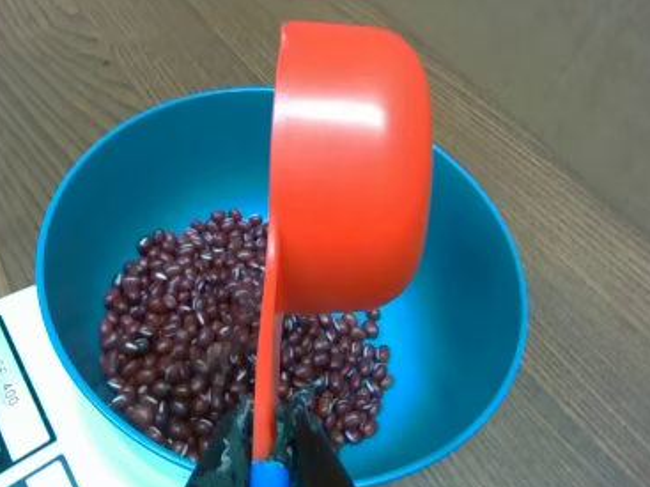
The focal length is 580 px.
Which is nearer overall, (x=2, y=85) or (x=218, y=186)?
(x=218, y=186)

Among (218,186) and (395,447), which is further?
(218,186)

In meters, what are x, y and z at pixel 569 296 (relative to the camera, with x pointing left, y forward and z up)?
(-0.144, 0.352, -0.031)

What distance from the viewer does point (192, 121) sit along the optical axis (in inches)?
9.47

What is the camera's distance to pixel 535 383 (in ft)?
1.011

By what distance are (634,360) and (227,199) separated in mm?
242

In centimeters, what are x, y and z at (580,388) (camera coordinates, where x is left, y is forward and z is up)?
(-13.3, 31.3, -7.6)

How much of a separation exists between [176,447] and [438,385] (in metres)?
0.099

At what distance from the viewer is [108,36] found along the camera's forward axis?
1.380 ft

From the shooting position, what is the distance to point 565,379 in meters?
0.314

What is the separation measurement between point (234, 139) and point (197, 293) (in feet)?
0.232

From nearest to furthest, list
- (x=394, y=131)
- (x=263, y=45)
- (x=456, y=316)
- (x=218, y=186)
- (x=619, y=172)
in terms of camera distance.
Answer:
(x=394, y=131) → (x=456, y=316) → (x=218, y=186) → (x=619, y=172) → (x=263, y=45)

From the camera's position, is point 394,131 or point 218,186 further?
point 218,186

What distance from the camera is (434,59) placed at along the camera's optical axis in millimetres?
488

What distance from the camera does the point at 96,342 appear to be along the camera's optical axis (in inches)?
8.03

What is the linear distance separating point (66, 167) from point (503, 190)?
28.4cm

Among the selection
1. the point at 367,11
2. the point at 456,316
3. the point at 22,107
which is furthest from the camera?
the point at 367,11

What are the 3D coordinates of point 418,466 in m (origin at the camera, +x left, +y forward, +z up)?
(-0.025, 0.159, -0.060)

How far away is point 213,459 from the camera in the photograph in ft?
0.233

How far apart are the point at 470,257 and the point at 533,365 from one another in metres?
0.114

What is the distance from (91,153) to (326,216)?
14.1 centimetres

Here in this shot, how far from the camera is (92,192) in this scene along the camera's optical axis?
21.0cm

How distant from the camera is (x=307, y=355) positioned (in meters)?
0.235
